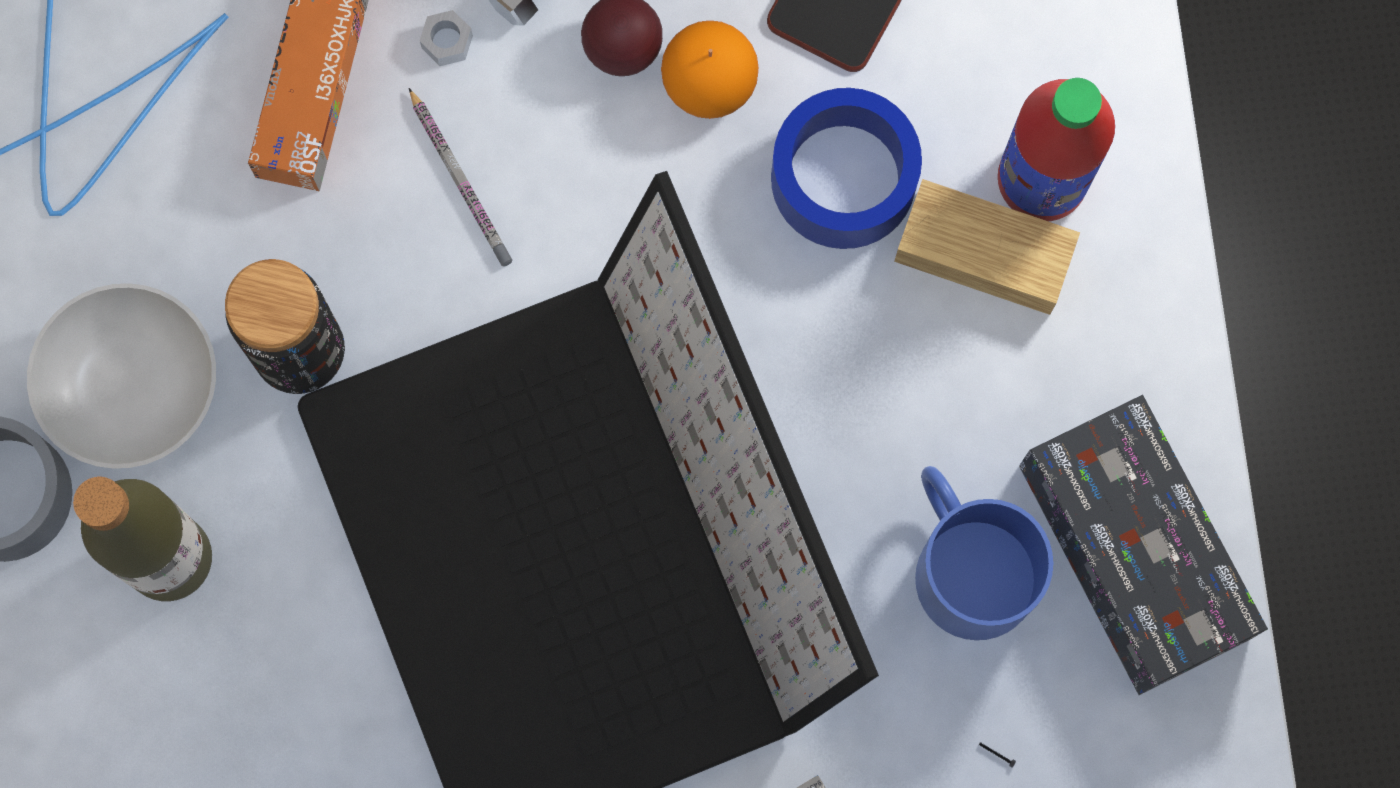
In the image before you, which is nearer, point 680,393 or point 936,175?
point 680,393

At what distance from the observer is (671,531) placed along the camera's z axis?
6.216 ft

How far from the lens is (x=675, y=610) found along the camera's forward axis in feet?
6.184

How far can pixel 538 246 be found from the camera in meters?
1.947

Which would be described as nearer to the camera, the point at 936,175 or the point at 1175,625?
the point at 1175,625

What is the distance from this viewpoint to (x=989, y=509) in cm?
185.2

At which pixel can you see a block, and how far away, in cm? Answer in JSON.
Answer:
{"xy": [987, 247], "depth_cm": 191.4}

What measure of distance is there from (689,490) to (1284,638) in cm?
87.5

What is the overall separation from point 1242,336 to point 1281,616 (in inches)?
10.36

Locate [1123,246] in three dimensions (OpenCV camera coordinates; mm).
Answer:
(294, -102, 1950)

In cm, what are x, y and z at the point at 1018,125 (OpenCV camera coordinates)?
(20.8, -17.6, 183.8)

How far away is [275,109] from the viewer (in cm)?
192.7

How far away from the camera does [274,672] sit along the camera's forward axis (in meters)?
1.887

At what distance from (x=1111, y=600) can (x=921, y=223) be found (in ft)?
0.947

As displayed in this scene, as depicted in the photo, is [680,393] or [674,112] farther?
[674,112]

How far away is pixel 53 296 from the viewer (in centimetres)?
193.8

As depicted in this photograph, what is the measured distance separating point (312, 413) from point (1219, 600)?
61.9cm

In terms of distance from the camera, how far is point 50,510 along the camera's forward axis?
186.1cm

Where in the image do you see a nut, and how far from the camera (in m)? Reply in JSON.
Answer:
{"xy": [444, 23], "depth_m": 1.968}
